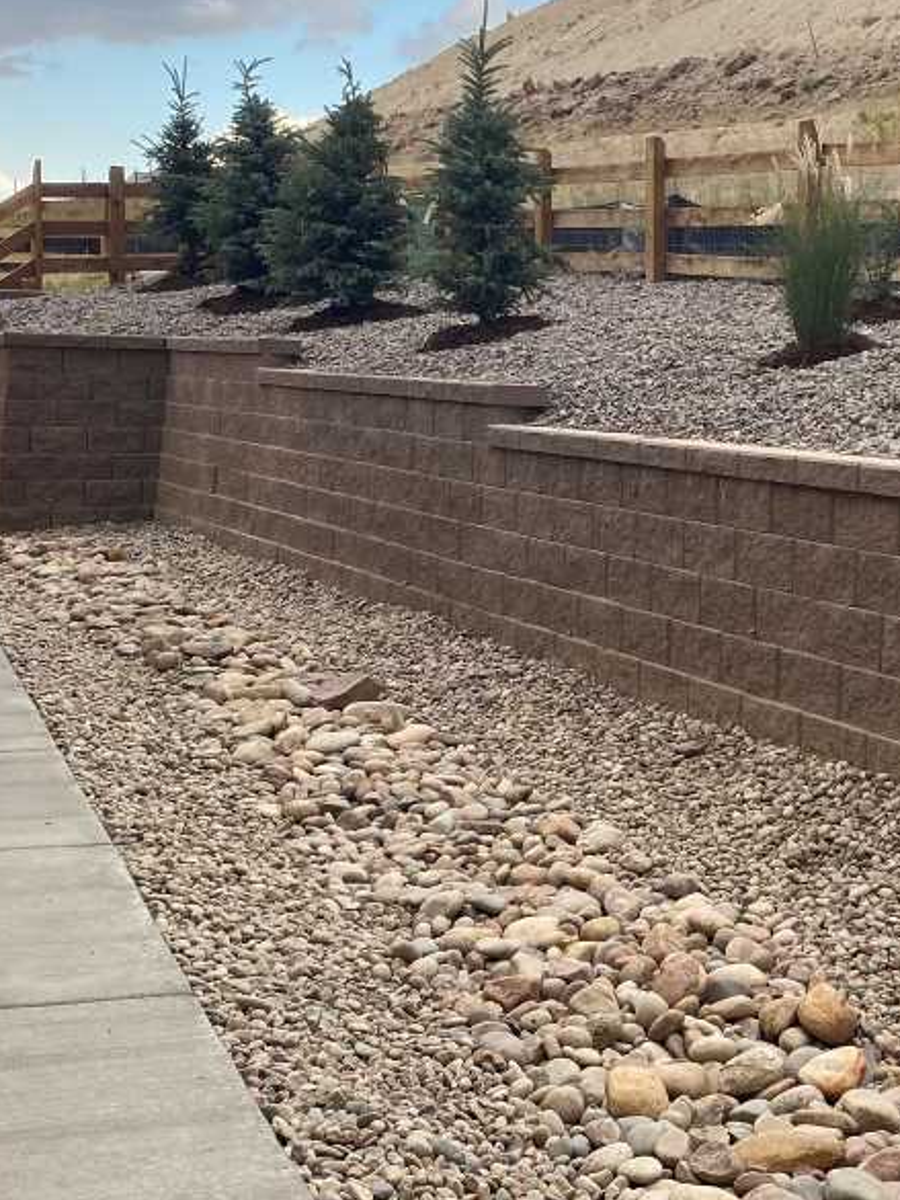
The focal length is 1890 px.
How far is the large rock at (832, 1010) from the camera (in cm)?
467.2
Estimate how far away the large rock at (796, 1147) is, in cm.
401.2
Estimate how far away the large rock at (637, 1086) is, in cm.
423.8
